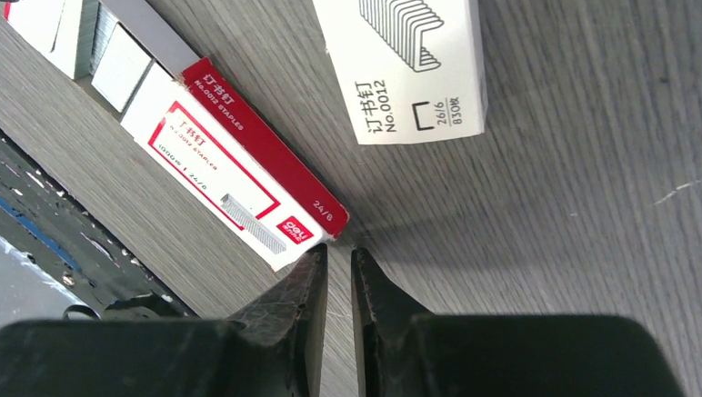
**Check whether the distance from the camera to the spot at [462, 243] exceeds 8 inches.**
no

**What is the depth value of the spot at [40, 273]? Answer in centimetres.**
28.2 centimetres

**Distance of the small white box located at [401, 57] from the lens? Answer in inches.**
3.2 inches

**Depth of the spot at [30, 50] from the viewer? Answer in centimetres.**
14.2 centimetres

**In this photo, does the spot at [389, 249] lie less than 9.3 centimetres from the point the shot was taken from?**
no

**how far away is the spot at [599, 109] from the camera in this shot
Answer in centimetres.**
9.1 centimetres

